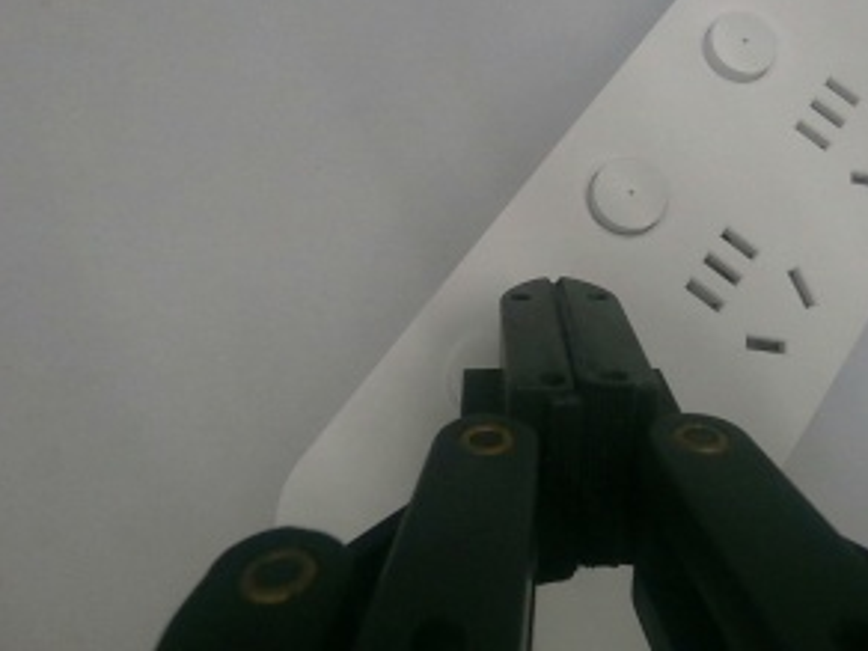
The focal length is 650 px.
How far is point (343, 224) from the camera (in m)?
0.15
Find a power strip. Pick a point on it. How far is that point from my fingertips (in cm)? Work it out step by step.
Where the fingertips would meet: at (531, 331), depth: about 11.2 cm
Power strip: at (759, 129), depth: about 13.0 cm
Ahead = object depth - fingertip depth = 13.0 - 11.2 = 1.8 cm
Right of the fingertips: about 4.8 cm
Down from the fingertips: about -4.0 cm
Distance = sqrt(ahead^2 + right^2 + down^2) = sqrt(1.8^2 + 4.8^2 + (-4.0)^2) = 6.5 cm
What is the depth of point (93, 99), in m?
0.15
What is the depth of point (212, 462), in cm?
13.2
